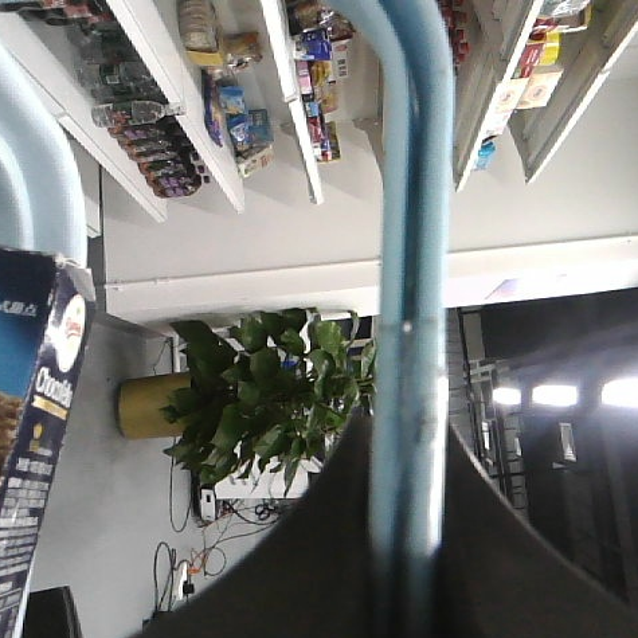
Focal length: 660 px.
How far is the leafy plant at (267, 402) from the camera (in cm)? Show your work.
True span ≈ 66.5 cm
Endpoints: (266, 466), (269, 313)
Span in the image = √((269 − 266)² + (466 − 313)²) = 153 px
Distance from the camera = focal length × true span ÷ span in the image = 660 × 66.5 ÷ 153 = 286.9 cm
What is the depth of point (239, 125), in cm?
238.3
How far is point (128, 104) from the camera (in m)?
1.87
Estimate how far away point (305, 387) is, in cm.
297.0
